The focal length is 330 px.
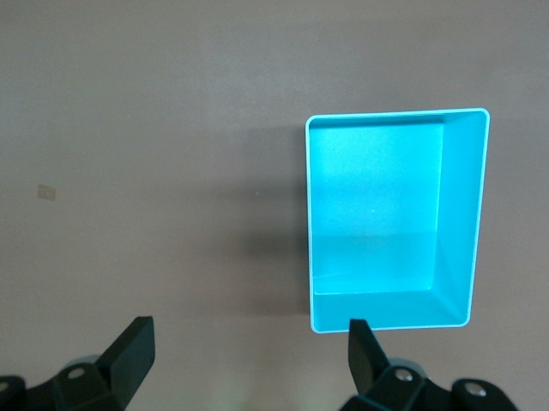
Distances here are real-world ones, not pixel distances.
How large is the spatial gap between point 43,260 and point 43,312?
102mm

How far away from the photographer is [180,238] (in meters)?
0.570

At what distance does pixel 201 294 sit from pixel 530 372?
644 mm

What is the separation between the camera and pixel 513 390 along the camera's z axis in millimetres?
641

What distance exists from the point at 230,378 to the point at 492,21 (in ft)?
2.461

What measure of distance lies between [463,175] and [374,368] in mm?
452

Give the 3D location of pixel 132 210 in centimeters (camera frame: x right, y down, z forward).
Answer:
(-24.4, 0.6, 55.9)

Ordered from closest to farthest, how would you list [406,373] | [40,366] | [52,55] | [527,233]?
1. [406,373]
2. [52,55]
3. [527,233]
4. [40,366]

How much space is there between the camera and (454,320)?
504 mm

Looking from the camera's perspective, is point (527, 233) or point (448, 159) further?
point (527, 233)

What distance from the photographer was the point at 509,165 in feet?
1.785

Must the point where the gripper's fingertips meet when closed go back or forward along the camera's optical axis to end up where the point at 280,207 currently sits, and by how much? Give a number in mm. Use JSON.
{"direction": "forward", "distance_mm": 395}

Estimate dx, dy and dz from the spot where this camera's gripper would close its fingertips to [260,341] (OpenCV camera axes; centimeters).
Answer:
(-1.9, 19.1, 45.2)

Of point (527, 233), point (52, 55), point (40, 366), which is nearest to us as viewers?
point (52, 55)

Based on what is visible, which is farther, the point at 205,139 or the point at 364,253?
the point at 364,253

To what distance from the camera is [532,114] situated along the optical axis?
52.6cm

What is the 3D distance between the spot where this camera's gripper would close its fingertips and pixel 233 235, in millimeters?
411

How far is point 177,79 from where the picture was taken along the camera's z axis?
513 millimetres

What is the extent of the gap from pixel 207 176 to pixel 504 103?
19.33 inches

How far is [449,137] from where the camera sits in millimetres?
514

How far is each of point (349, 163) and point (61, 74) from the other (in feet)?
1.558

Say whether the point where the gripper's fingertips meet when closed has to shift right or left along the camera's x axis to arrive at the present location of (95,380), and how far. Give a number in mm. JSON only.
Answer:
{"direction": "left", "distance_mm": 47}

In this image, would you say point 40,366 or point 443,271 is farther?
point 40,366

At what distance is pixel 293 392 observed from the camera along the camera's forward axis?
0.642m

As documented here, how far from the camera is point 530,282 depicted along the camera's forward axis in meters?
0.590

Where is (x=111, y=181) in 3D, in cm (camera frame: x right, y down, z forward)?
(-27.5, -4.1, 54.8)

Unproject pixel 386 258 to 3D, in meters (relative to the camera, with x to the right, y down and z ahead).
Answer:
(0.192, 0.090, 0.580)
